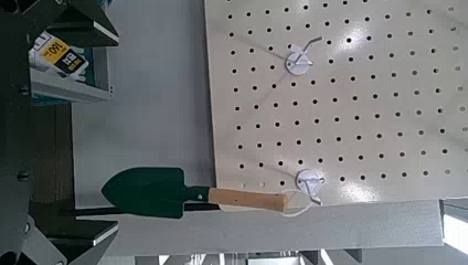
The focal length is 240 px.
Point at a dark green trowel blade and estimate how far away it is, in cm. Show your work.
Pixel: (147, 190)
Edge pixels: (103, 193), (191, 193)
Span in pixels = 191 - 103 = 88 px
Physical span ~ 10.1 cm
Depth = focal length * physical span / span in pixels = 240 * 10.1 / 88 = 27.5 cm
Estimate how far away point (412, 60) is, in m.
0.34
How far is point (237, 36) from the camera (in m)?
0.37
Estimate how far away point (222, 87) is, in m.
0.37
